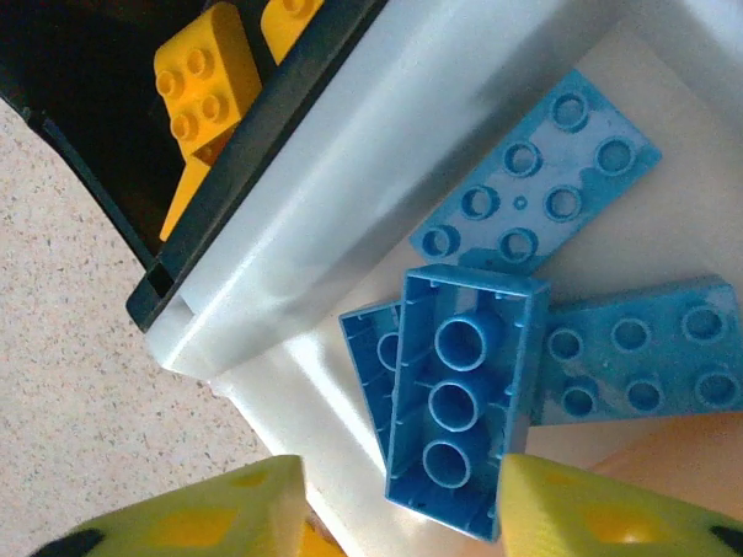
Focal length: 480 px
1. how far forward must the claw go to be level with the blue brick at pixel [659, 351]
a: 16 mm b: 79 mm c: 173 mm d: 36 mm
d: 36 mm
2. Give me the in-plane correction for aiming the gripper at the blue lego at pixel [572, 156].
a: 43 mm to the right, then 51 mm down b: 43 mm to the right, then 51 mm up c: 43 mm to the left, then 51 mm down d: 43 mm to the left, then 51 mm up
b: 43 mm to the right, then 51 mm up
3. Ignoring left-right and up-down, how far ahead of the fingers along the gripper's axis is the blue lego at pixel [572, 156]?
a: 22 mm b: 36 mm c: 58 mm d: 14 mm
c: 58 mm
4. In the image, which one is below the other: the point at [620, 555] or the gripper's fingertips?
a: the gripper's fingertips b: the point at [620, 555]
b: the point at [620, 555]
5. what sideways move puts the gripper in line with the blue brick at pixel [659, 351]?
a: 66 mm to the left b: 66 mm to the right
b: 66 mm to the right
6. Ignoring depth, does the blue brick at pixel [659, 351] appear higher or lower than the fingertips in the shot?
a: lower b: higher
b: higher
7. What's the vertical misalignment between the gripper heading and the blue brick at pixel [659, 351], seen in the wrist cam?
6 mm up
